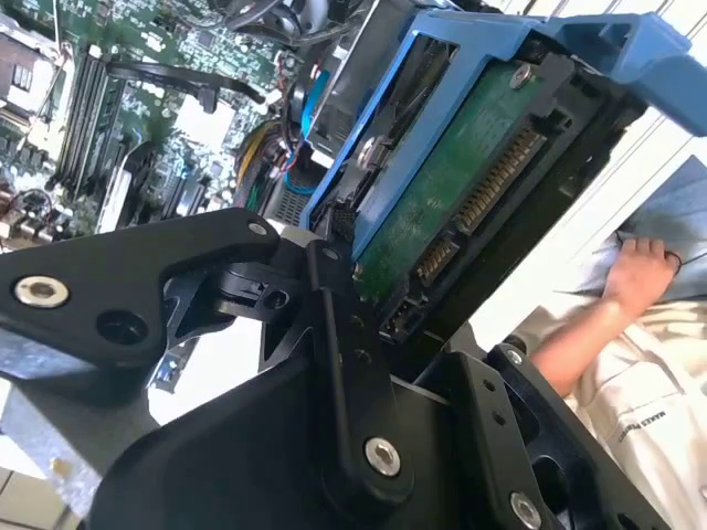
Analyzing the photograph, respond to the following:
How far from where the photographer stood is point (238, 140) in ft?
1.39

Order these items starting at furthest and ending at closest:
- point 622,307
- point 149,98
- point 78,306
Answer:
point 622,307
point 149,98
point 78,306

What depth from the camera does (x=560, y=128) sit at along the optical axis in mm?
84

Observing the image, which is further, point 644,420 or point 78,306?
point 644,420

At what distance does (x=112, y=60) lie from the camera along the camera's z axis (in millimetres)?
374

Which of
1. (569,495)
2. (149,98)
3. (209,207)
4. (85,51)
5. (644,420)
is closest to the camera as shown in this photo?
(569,495)

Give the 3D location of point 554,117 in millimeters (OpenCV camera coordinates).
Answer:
(39, -29, 85)

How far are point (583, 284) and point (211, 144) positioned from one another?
24.38 inches

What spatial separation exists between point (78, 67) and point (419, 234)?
413 mm

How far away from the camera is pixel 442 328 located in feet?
0.36

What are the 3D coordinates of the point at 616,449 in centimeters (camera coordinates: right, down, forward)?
(37.4, 26.2, 61.0)

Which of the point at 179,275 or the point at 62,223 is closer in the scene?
the point at 179,275

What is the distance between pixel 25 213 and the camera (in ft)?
1.48

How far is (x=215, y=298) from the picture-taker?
101 millimetres

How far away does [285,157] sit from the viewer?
412mm

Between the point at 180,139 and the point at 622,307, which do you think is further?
the point at 622,307

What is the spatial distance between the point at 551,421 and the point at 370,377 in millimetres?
51

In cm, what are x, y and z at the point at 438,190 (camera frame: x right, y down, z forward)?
(2.1, -1.8, 10.9)

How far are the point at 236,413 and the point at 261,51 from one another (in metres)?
0.38

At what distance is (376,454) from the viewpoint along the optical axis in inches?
2.51

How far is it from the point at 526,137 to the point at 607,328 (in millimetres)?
697

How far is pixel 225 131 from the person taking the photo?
0.41m

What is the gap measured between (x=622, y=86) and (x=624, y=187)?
1.544 ft
